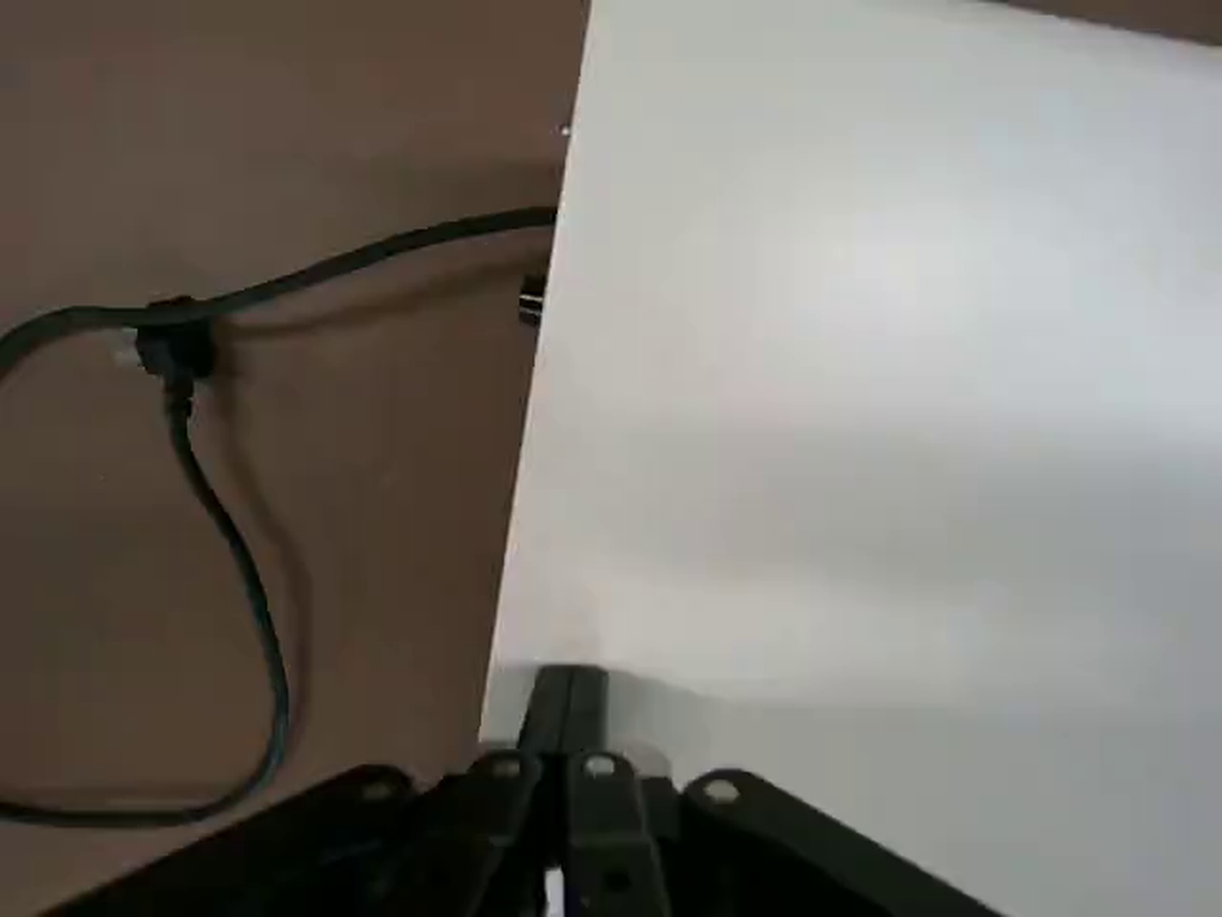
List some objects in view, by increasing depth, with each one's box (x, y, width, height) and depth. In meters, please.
white board: [485, 0, 737, 917], 0.147 m
black cable: [0, 208, 556, 621], 0.345 m

